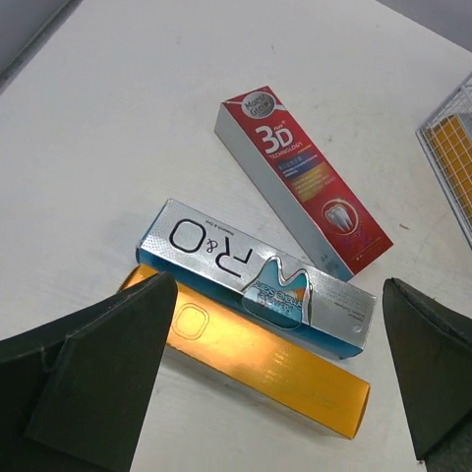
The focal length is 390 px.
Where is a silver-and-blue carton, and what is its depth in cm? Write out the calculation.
Position in the image: (248, 275)
Edge pixels: (149, 228), (367, 333)
Size in pixels = sqrt((367 - 149)^2 + (333 - 228)^2) = 242 px
Real size ≈ 18.3 cm
Distance = focal length * real size / size in pixels = 390 * 18.3 / 242 = 29.5 cm
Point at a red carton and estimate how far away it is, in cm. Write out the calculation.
Position in the image: (296, 179)
Edge pixels: (232, 99), (364, 266)
Size in pixels = sqrt((364 - 232)^2 + (266 - 99)^2) = 213 px
Real size ≈ 19.0 cm
Distance = focal length * real size / size in pixels = 390 * 19.0 / 213 = 34.8 cm
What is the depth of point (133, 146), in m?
0.343
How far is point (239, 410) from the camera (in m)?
0.288
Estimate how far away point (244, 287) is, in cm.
28.5
